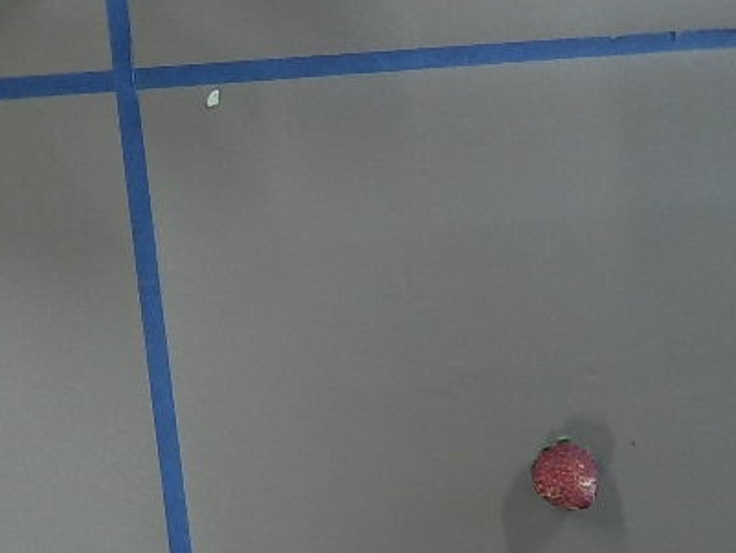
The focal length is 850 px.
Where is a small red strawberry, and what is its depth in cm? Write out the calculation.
Location: (566, 467)
Edges: (539, 458), (595, 493)
Size in pixels = √((595 − 539)² + (493 − 458)²) = 66 px
Real size ≈ 3.0 cm
Distance = focal length × real size / size in pixels = 850 × 3.0 / 66 = 38.6 cm
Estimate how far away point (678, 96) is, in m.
0.421
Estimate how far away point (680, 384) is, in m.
0.423
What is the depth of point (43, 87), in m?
0.386
